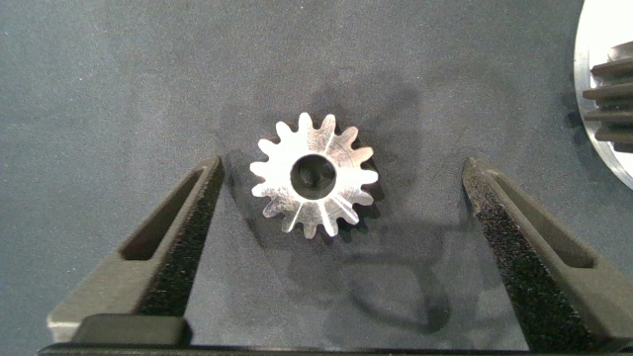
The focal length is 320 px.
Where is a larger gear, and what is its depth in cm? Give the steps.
Pixel: (313, 146)
Edge pixels: (309, 115), (318, 224)
Span in the image = √((318 − 309)² + (224 − 115)²) = 109 px
Physical span ≈ 3.7 cm
Depth = focal length × physical span ÷ span in the image = 320 × 3.7 ÷ 109 = 10.9 cm
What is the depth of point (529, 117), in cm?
12.4
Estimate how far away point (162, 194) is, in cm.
13.5
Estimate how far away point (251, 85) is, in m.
0.126
